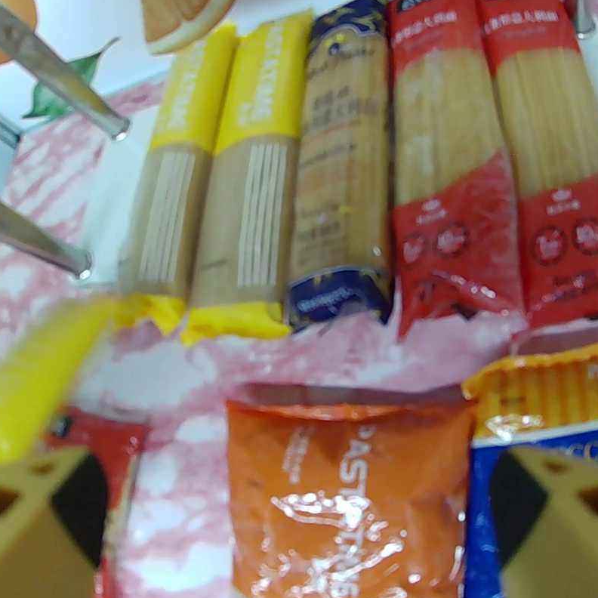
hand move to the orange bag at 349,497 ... right: 3.0 centimetres, down: 18.2 centimetres and forward: 11.8 centimetres
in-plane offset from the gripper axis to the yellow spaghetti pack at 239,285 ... left: 4.0 centimetres and down: 8.9 centimetres
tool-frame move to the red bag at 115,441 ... left: 16.4 centimetres, down: 25.6 centimetres and forward: 21.8 centimetres
